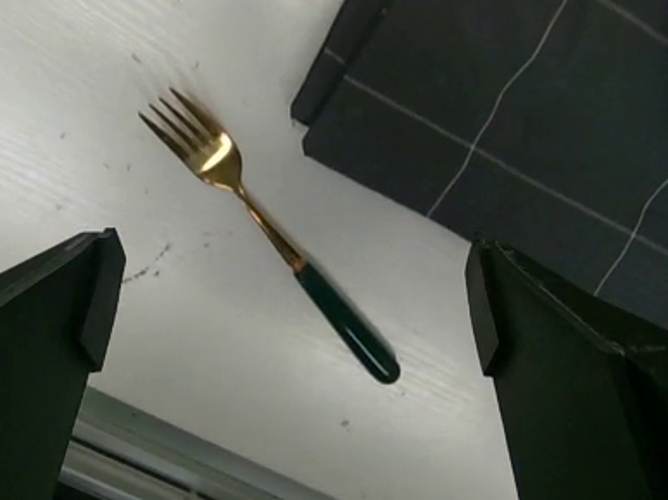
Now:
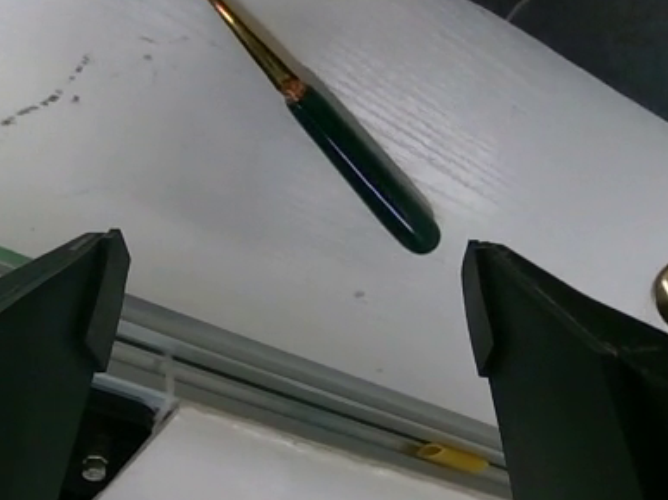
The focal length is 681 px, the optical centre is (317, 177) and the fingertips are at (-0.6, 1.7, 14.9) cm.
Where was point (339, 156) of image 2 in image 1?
[328, 309]
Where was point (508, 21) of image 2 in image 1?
[428, 217]
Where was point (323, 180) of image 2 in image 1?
[317, 329]
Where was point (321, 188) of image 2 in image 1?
[316, 336]
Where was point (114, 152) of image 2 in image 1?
[179, 309]
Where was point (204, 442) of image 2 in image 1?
out of view
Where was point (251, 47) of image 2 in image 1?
[271, 237]
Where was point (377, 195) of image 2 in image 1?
[354, 339]
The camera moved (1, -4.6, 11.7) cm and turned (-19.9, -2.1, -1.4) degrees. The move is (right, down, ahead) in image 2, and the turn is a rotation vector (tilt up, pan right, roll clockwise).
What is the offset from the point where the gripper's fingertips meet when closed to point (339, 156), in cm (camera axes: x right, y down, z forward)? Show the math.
In image 1: (328, 309)
Lens distortion: small
With the camera's turn undone = (328, 309) rotated by (19.9, 2.1, 1.4) degrees = (353, 71)
Parallax in y = 71 - 156 = -85 px
Pixels from centre = 71 - 177 = -106 px
Depth = (focal length × move down - pixels from centre × move ahead) / parallax = (681 × (-4.6) - (-106) × 11.7) / (-85) = (-3132.6 - (-1240.2)) / (-85) = -1892.4 / (-85) = 22.3 cm
Right of the camera = (x - centre x) × depth / focal length = (339 - 317) × 22.3 / 681 = 0.7 cm
Down from the camera = (y - centre y) × depth / focal length = (156 - 177) × 22.3 / 681 = -0.7 cm
Offset = (right, down, depth) - fingertips = (0.7, -0.7, 22.3) - (-0.6, 1.7, 14.9) = (1.3, -2.4, 7.4) cm
Would the fingertips close on that exact spot? no
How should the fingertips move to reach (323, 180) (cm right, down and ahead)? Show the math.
In image 1: (317, 329)
Lens distortion: small
With the camera's turn undone = (317, 329) rotated by (19.9, 2.1, 1.4) degrees = (341, 90)
Parallax in y = 90 - 180 = -90 px
Pixels from centre = 90 - 177 = -87 px
Depth = (focal length × move down - pixels from centre × move ahead) / parallax = (681 × (-4.6) - (-87) × 11.7) / (-90) = (-3132.6 - (-1017.9)) / (-90) = -2114.7 / (-90) = 23.5 cm
Right of the camera = (x - centre x) × depth / focal length = (323 - 317) × 23.5 / 681 = 0.2 cm
Down from the camera = (y - centre y) × depth / focal length = (180 - 177) × 23.5 / 681 = 0.1 cm
Offset = (right, down, depth) - fingertips = (0.2, 0.1, 23.5) - (-0.6, 1.7, 14.9) = (0.8, -1.6, 8.6) cm
Would the fingertips close on that exact spot? no
